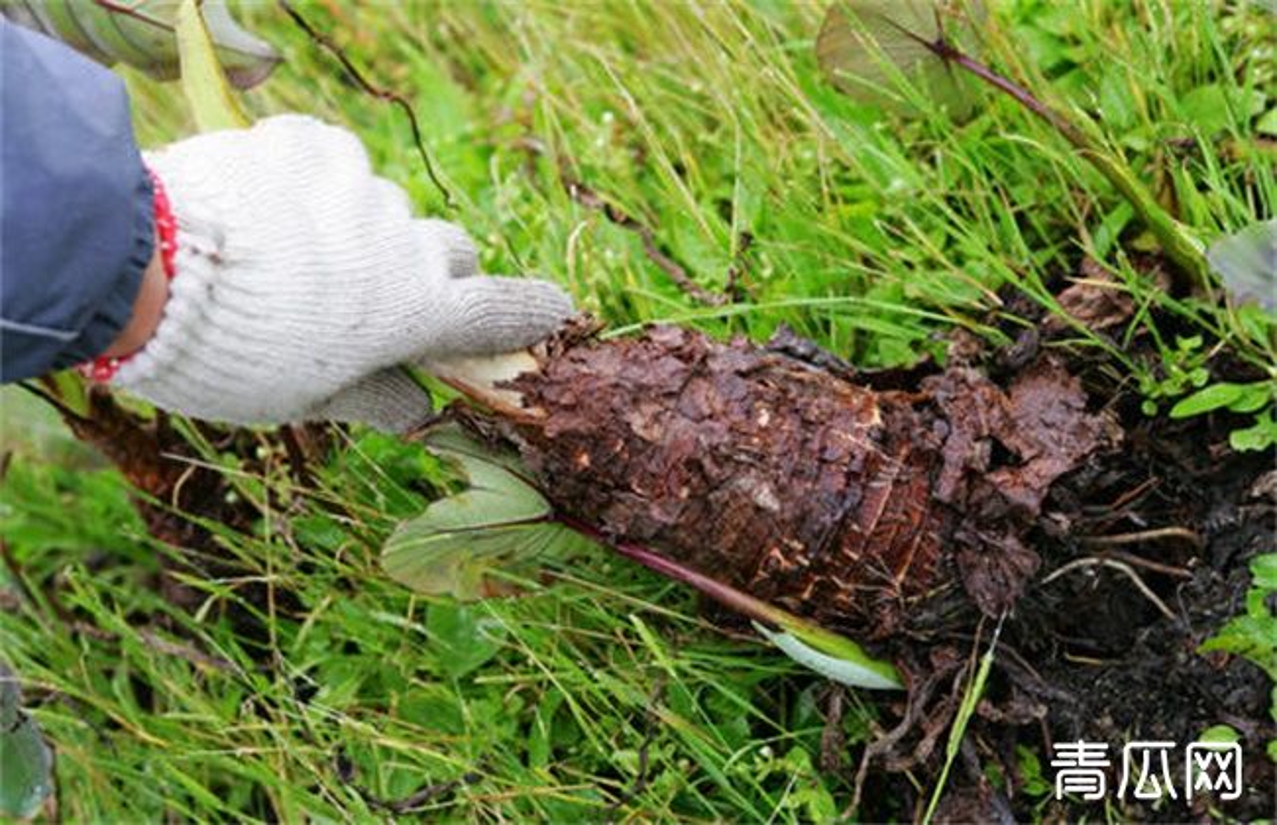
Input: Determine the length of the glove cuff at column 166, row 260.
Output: 3.0 inches
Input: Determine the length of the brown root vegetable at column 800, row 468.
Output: 10.0 inches
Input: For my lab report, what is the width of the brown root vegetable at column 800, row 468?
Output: 4.0 inches
